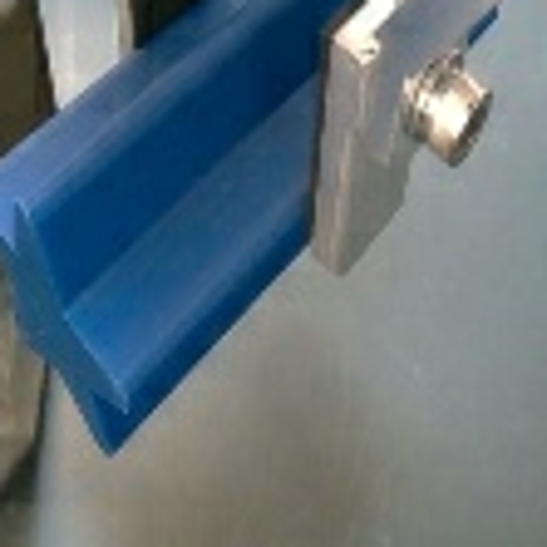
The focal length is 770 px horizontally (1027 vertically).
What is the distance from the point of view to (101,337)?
11.8cm

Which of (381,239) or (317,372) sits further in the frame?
(381,239)

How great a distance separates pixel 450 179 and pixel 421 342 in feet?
0.180

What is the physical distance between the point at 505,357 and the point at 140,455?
0.388 ft

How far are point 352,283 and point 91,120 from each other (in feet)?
0.484

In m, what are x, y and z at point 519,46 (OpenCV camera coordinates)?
(0.099, -0.069, 0.316)

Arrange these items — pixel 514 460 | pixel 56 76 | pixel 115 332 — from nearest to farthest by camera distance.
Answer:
pixel 115 332 → pixel 514 460 → pixel 56 76

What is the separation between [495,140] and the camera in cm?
29.4

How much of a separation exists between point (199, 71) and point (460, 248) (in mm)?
160

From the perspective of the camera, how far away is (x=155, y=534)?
22.0cm

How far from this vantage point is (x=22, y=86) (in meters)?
0.230

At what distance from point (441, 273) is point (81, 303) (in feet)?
0.552

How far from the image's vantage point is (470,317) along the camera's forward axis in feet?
0.848

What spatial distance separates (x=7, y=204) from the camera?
0.121 m

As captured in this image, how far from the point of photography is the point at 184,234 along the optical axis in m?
0.129

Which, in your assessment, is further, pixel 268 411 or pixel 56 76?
pixel 56 76

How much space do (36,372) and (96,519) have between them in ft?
0.129

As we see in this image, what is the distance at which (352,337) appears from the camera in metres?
0.253

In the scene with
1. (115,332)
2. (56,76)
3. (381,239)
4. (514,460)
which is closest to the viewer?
(115,332)

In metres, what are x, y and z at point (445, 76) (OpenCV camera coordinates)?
(0.024, -0.021, 0.110)

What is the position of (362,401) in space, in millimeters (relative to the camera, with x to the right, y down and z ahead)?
(27, 30, 243)

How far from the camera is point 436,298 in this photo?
261 millimetres

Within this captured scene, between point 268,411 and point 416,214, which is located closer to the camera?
point 268,411
